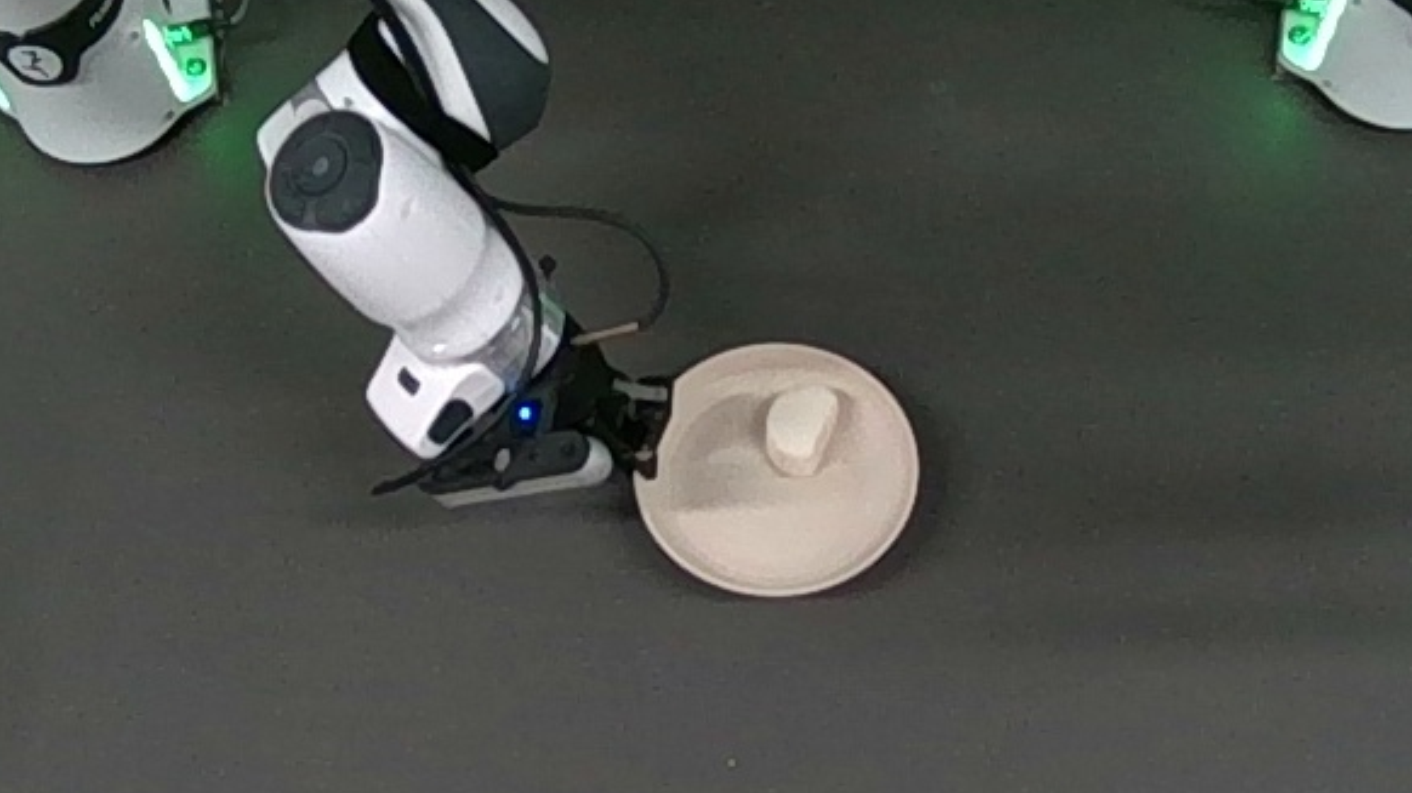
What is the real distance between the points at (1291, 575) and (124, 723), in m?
0.820
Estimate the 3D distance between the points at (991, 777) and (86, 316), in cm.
76.6
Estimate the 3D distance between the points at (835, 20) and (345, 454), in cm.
52.8
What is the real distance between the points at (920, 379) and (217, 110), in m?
0.611
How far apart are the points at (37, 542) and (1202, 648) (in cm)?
83.7
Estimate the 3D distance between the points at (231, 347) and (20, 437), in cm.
17.0
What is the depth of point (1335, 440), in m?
1.136
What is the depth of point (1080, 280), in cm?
119.5
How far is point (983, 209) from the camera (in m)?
1.217
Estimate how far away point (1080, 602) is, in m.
1.105
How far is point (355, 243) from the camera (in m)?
0.803
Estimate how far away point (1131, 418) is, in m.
1.150
